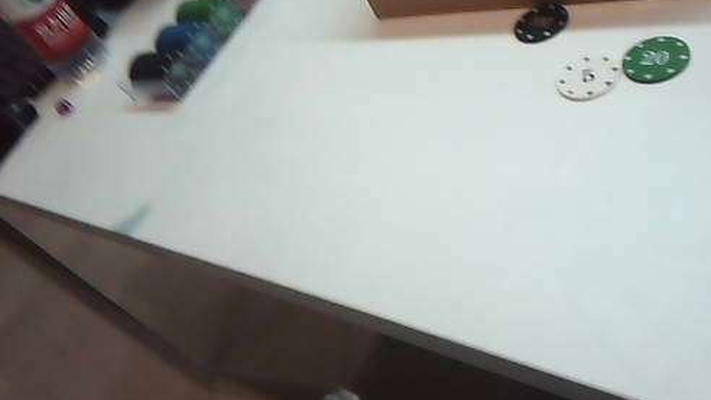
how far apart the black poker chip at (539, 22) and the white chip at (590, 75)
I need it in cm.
~7.4 cm
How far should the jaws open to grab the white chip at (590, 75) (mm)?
~37 mm
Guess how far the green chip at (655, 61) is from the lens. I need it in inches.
~15.5 in
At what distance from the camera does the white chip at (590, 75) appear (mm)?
~410 mm
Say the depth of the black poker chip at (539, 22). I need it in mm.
~467 mm
